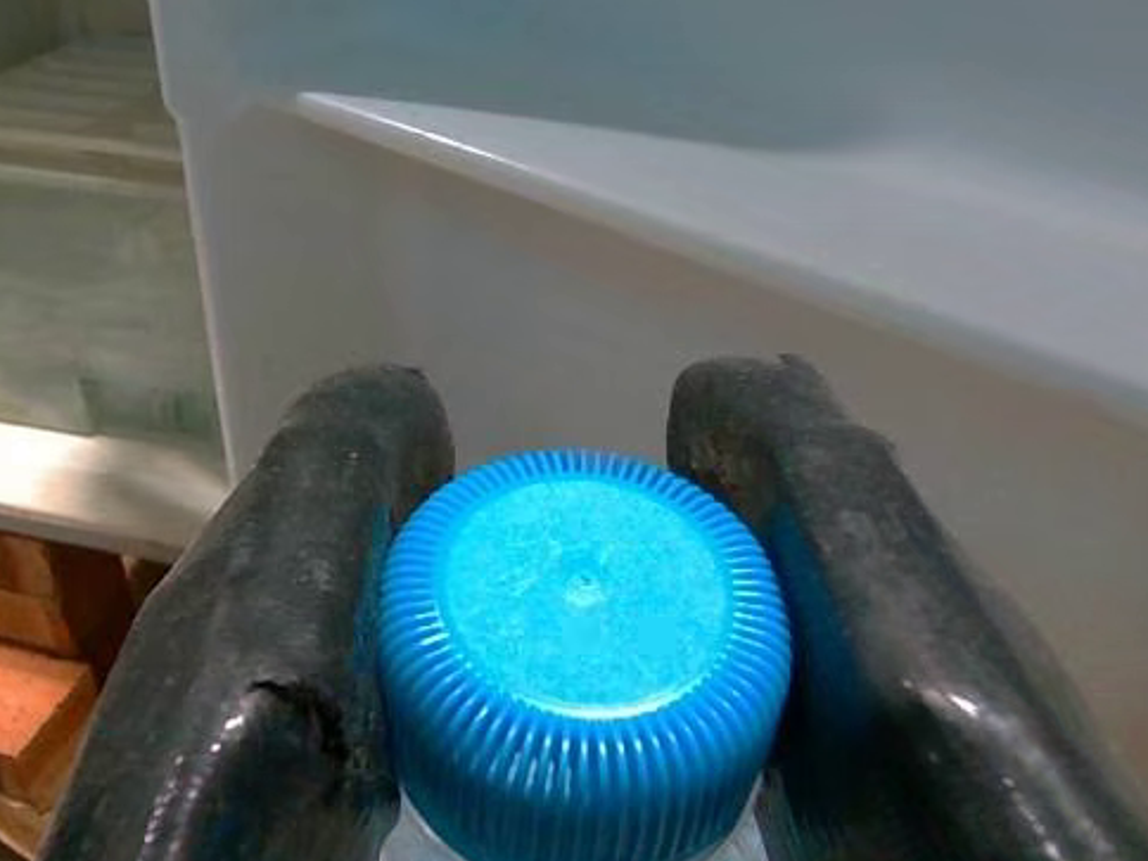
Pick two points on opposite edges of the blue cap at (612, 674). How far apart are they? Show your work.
Actual size ≈ 2.8 cm
Endpoints: (383, 674), (788, 674)
Apparent size = 788 − 383 = 405 px
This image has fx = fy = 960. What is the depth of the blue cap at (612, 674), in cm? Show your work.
Depth = focal length × actual size / apparent size = 960 × 2.8 / 405 = 6.6 cm
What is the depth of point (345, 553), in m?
0.065
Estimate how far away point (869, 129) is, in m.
0.234
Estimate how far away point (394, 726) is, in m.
0.066
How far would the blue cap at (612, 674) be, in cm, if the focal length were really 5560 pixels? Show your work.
Depth = focal length × actual size / apparent size = 5560 × 2.8 / 405 = 38.4 cm
